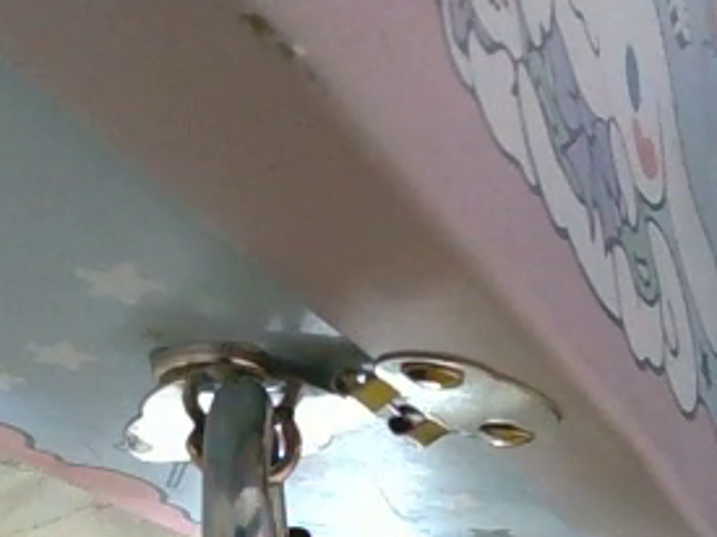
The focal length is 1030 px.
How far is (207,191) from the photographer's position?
2.65 inches

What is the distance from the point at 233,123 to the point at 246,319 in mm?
27

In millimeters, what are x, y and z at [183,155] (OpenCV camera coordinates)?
(-11, -7, 64)

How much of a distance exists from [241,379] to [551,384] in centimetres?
2.6

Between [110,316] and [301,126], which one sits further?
[110,316]

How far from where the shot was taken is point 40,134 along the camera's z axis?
0.214 feet

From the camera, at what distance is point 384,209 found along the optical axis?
0.067 m

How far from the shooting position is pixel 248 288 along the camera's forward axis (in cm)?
7.9

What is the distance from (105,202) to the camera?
7.1 cm

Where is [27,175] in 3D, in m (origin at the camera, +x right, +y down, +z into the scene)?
(-0.023, -0.006, 0.070)

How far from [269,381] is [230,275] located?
0.057ft

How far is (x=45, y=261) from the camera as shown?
8.2 centimetres

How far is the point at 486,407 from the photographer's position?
0.095 meters

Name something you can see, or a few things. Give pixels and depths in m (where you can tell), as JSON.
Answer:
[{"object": "metal hasp", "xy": [462, 392], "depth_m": 0.092}, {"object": "pastel cartoon tin", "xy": [483, 24]}, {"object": "silvery shackle", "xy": [241, 533], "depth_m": 0.077}]

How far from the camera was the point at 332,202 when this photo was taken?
2.62 inches

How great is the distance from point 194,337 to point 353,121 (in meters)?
0.036
